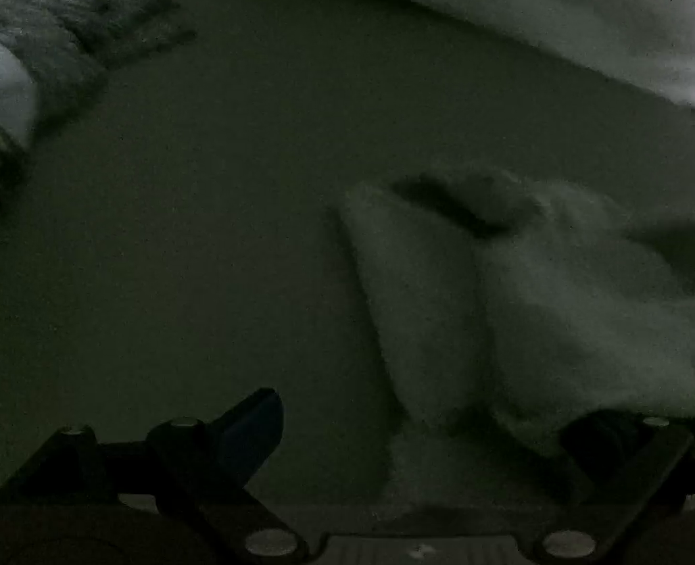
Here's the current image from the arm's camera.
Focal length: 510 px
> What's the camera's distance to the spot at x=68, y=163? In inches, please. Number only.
10.8
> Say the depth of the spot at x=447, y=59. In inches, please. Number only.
16.2
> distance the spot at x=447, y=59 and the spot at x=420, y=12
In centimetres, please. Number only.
9.3
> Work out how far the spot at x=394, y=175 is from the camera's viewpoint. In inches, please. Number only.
12.2
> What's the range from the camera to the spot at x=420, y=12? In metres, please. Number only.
0.460
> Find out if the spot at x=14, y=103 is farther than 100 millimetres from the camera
Yes
